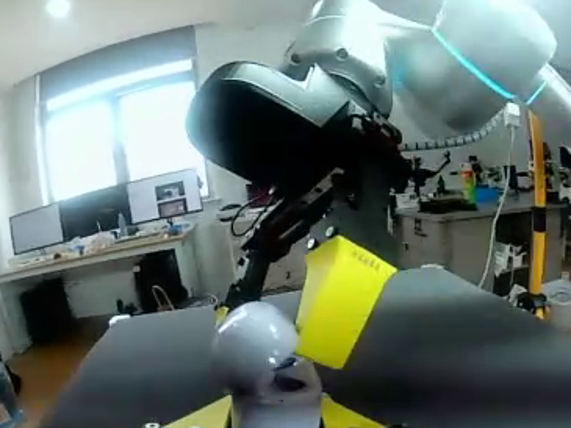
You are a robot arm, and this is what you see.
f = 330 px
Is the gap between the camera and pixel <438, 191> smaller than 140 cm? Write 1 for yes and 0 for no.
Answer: 0
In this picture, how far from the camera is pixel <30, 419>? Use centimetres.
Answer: 112 cm
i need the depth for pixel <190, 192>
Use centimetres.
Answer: 241 cm
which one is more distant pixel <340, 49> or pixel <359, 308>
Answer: pixel <340, 49>
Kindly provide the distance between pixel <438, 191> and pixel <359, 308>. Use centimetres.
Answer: 257 cm
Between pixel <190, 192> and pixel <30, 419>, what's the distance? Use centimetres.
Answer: 191 cm
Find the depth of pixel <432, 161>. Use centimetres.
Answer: 281 cm
